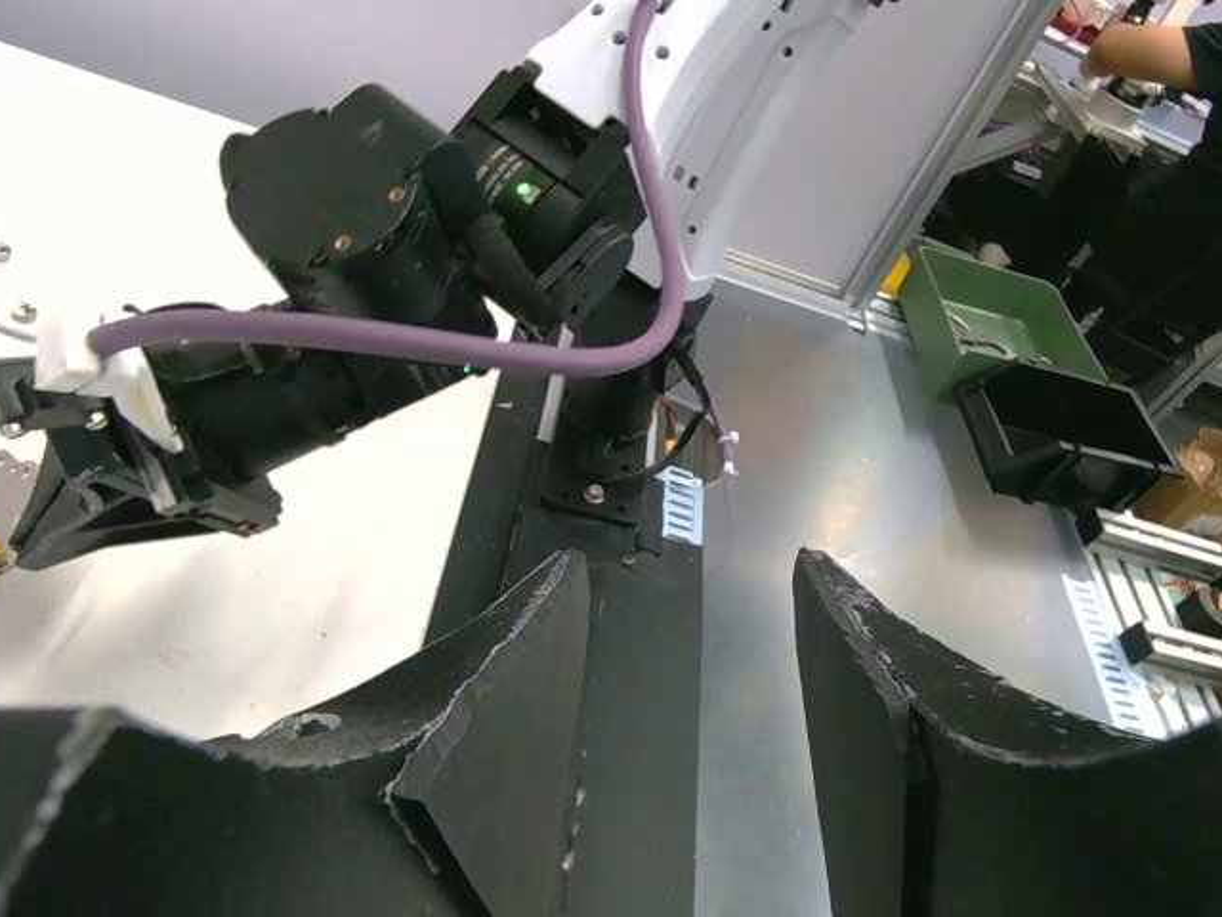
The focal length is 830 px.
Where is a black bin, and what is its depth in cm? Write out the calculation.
Position in the image: (1072, 449)
Edge pixels: (965, 421), (1174, 459)
Span in the image = sqrt((1174 - 965)**2 + (459 - 421)**2) = 212 px
Real span ~ 19.9 cm
Distance from the camera = focal length * real span / span in the image = 830 * 19.9 / 212 = 77.9 cm
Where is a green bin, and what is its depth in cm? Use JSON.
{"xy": [988, 316], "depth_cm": 101.7}
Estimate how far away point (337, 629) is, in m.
0.448
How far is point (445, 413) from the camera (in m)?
0.584
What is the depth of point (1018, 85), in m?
2.181
